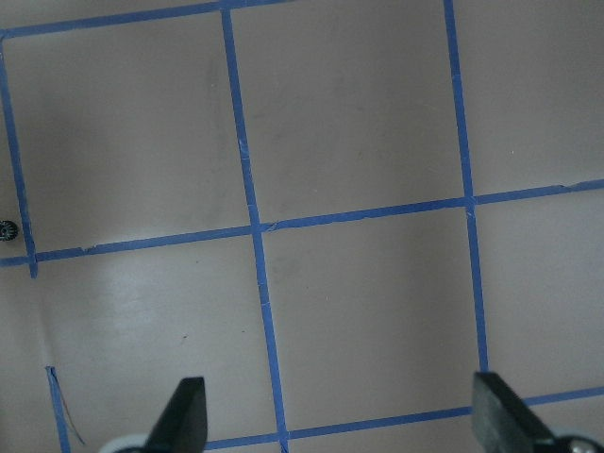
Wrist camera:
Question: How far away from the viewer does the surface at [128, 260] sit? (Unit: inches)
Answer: 18.9

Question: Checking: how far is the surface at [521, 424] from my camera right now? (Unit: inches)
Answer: 4.4

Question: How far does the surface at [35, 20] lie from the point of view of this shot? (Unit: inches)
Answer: 18.0

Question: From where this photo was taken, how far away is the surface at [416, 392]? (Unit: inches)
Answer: 19.8

